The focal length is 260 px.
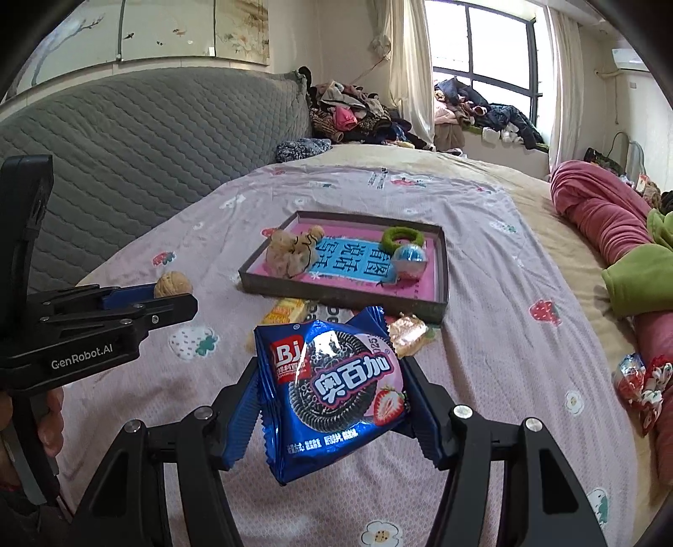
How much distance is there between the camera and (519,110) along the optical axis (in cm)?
178.9

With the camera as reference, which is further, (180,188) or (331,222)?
(180,188)

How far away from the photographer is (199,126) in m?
0.735

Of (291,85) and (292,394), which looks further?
(291,85)

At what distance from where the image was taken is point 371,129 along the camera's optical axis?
5.298 feet

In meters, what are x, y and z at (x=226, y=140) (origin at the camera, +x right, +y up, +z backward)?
(-0.456, 0.652, -0.884)

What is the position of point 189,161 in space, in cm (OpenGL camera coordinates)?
(-52.2, 48.0, -74.0)

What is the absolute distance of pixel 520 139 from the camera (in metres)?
1.809

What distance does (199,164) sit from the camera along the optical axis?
30.81 inches

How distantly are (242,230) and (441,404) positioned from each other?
0.556m

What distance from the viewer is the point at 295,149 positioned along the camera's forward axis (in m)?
1.202

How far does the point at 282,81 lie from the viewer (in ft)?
4.066

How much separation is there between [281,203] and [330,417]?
2.086ft

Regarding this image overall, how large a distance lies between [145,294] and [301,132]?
167.0 cm

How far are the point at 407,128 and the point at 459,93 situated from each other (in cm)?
109.0

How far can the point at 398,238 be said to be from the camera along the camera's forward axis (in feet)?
1.559

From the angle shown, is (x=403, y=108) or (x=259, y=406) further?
(x=403, y=108)

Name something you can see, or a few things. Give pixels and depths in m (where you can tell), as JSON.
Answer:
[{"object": "grey quilted headboard", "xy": [126, 147]}, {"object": "blue cookie packet", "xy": [332, 396], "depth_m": 0.090}]
